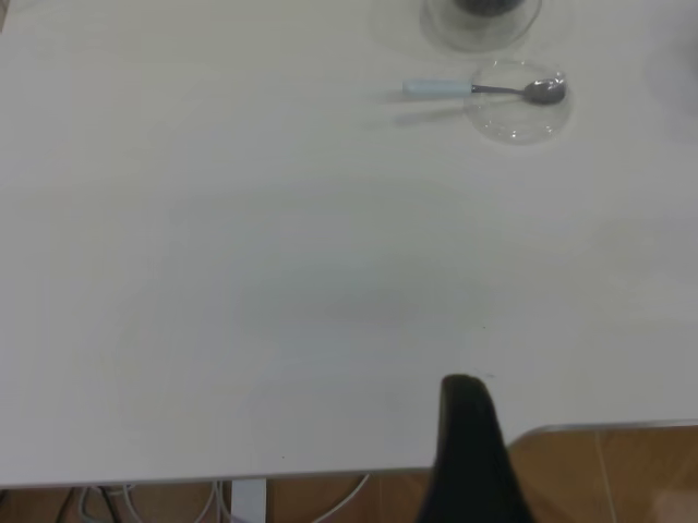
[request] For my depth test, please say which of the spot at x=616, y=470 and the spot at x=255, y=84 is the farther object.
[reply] The spot at x=616, y=470, by depth.
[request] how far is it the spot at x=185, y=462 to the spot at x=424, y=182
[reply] Close to 28.0 cm.
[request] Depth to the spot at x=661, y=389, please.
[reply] The spot at x=661, y=389 sits about 47.1 cm away.
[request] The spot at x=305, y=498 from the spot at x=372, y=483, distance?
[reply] I get 12.0 cm.
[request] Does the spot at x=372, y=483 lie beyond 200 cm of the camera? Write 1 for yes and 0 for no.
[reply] 0
